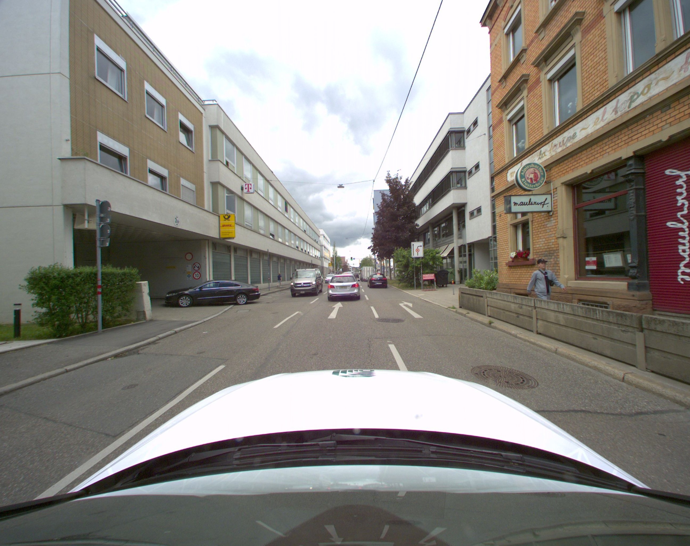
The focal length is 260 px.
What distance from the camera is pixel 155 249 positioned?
58.5 ft

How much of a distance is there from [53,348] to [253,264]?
2071 centimetres

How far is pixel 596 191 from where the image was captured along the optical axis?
28.9 feet

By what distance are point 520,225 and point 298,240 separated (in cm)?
3847

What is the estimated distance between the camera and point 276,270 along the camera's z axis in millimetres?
34218

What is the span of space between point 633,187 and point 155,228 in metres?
17.9

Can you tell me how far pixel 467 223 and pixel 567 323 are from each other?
63.6ft

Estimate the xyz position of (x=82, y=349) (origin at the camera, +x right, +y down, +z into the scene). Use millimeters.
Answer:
(-6018, 1728, 5808)

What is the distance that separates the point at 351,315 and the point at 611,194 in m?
7.51

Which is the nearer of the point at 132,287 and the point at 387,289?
the point at 132,287

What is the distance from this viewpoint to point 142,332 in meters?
7.30

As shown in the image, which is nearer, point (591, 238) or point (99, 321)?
point (99, 321)

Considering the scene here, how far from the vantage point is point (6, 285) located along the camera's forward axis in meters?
9.13

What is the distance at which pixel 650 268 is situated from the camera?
17.1 ft

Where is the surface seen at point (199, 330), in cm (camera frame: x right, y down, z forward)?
(-462, 178, 795)

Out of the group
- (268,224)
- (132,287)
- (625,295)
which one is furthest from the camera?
(268,224)

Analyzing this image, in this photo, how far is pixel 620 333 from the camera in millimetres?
3959

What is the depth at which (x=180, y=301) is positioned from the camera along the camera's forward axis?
13.1 m

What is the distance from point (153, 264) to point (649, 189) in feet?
76.7

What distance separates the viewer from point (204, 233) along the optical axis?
16.1 m

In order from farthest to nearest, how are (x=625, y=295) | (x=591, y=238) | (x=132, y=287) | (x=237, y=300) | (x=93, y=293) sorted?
(x=237, y=300) > (x=591, y=238) > (x=132, y=287) > (x=93, y=293) > (x=625, y=295)

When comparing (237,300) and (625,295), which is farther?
(237,300)

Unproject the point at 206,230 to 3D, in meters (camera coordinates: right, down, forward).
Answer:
(-9.07, -2.56, 16.40)
